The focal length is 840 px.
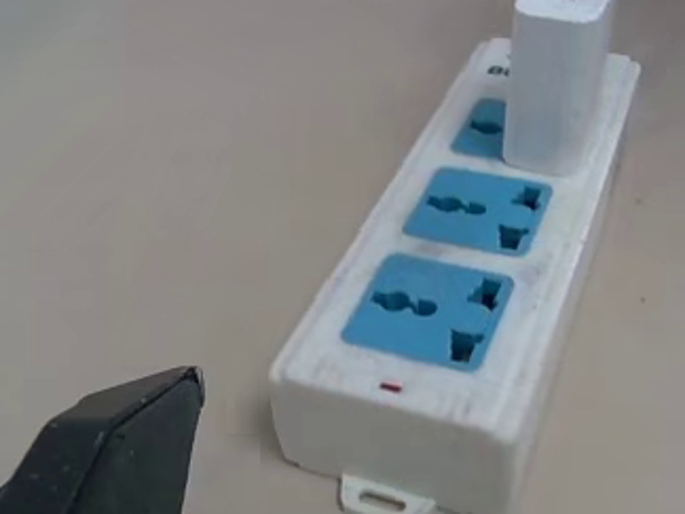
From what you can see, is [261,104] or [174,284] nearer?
[174,284]

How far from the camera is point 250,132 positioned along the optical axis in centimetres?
32.7

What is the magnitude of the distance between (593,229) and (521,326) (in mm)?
53

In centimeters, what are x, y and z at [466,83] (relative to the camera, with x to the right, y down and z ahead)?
(4.0, -5.5, 27.4)

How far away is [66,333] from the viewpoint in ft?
0.815

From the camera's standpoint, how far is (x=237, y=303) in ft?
0.833

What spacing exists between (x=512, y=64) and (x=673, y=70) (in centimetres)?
15.0

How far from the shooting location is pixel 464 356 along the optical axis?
189mm

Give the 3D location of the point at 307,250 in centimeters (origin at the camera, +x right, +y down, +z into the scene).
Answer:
(-1.1, -0.2, 27.1)

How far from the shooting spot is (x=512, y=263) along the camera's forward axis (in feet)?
0.676

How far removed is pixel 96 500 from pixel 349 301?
13.2 cm

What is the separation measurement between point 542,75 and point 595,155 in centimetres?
3.5

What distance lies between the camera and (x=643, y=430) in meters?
0.205

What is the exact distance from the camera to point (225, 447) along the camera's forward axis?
21.2cm

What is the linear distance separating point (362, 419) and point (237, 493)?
0.041 meters

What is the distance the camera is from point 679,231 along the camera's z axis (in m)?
0.263

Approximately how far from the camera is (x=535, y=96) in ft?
0.729

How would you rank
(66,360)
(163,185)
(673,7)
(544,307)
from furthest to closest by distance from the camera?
(673,7) > (163,185) > (66,360) > (544,307)

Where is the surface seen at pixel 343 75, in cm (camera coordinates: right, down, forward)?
(0.1, -7.4, 35.5)

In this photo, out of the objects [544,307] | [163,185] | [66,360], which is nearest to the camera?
[544,307]

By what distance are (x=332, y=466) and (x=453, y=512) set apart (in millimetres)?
31

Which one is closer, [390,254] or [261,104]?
[390,254]

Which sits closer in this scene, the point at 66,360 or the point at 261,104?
the point at 66,360
